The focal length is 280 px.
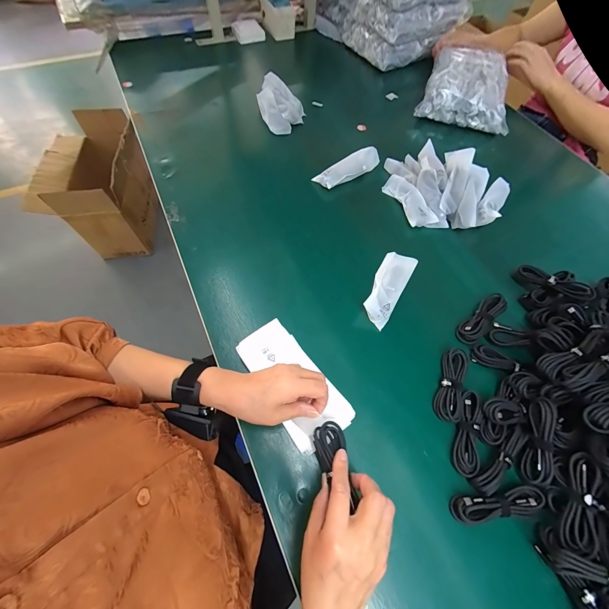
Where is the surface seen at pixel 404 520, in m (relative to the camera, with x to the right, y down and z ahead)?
(0.126, 0.271, 0.349)

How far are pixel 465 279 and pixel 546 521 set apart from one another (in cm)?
38.6

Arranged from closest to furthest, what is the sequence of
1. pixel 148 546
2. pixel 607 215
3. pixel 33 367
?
1. pixel 148 546
2. pixel 33 367
3. pixel 607 215

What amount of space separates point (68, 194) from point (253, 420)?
133.8 centimetres

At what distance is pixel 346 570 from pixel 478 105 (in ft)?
3.13

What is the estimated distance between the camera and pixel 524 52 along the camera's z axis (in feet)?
2.53

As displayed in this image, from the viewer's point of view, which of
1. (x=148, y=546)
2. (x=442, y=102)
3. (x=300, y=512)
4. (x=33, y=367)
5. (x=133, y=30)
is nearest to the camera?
(x=148, y=546)

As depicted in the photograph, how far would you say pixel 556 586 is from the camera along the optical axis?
0.33m

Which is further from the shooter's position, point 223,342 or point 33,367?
point 223,342

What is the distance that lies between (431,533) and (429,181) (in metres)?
0.60

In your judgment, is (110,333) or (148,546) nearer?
(148,546)

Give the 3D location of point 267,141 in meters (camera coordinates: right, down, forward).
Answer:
(-0.095, -0.412, 0.703)

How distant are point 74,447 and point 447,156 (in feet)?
2.63

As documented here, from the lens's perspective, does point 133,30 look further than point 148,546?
Yes

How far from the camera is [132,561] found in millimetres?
189

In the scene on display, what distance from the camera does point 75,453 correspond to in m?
0.21

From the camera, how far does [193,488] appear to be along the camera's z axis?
0.26 meters

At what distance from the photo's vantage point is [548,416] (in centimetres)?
37.0

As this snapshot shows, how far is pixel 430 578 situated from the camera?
0.33m

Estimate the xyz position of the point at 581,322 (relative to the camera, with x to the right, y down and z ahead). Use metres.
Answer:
(0.459, 0.029, 0.461)

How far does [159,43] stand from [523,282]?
1360mm

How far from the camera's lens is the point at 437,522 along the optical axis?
1.153 feet

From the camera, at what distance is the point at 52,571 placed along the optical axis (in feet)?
0.51
